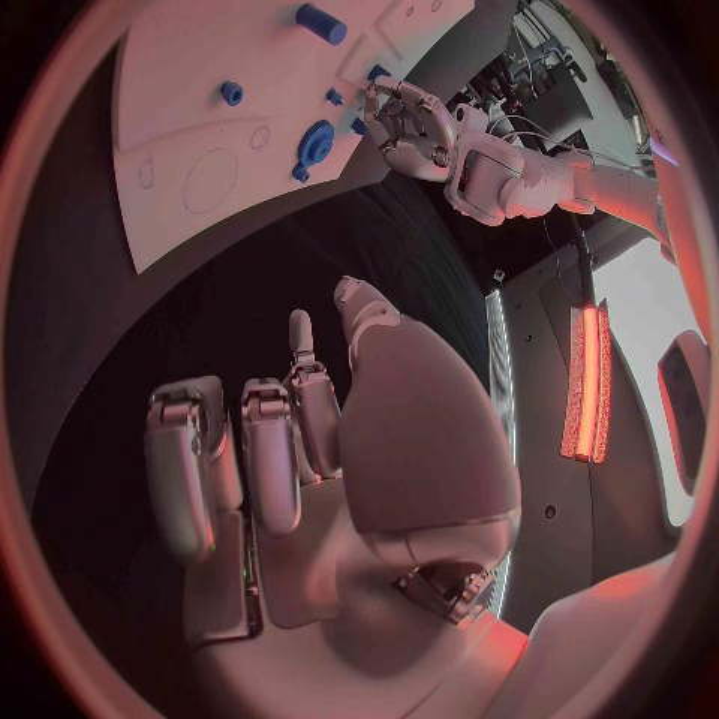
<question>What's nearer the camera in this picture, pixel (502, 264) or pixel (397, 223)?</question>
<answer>pixel (397, 223)</answer>
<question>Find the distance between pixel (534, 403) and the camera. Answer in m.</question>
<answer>1.22</answer>
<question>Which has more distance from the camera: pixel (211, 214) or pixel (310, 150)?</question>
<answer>pixel (310, 150)</answer>
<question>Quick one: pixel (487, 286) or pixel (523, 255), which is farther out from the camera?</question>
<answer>pixel (487, 286)</answer>
